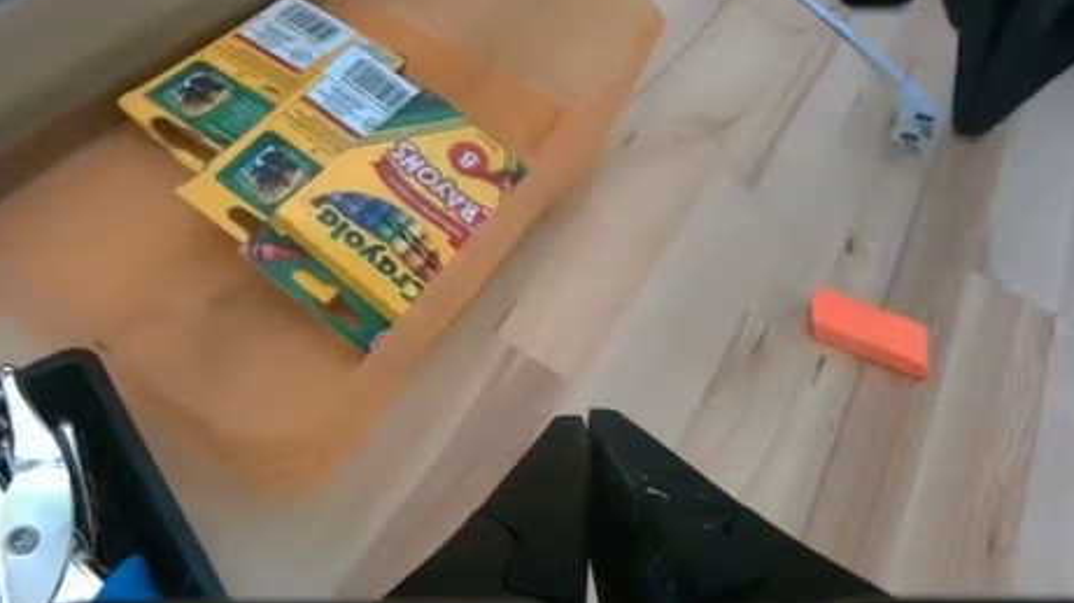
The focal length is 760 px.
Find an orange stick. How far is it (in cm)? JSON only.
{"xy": [856, 327], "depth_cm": 32.0}
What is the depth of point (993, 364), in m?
0.34
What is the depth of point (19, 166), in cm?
29.4
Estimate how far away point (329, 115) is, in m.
0.32
